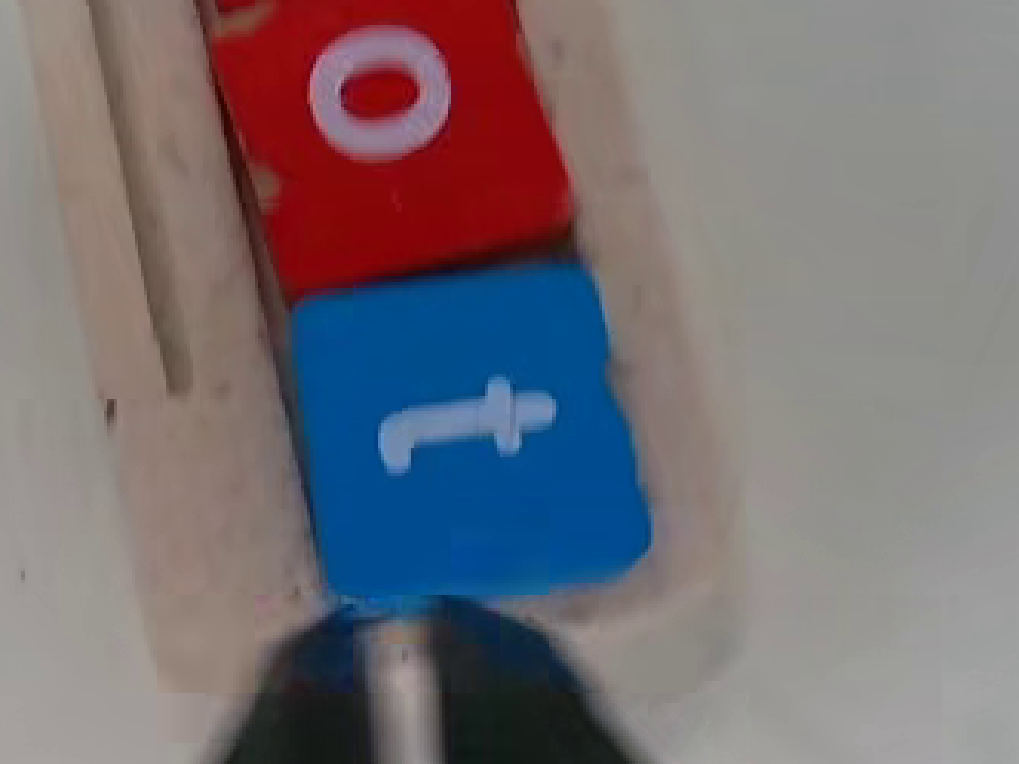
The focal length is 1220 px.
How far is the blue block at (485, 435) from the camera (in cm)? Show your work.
Physical size ≈ 3.1 cm
Opposite edges: (308, 463), (620, 415)
Size in the image = √((620 − 308)² + (463 − 415)²) = 316 px
Distance from the camera = focal length × physical size ÷ size in the image = 1220 × 3.1 ÷ 316 = 12.0 cm
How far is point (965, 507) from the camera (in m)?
0.13
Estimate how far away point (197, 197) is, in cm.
13.4
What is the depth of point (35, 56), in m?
0.14
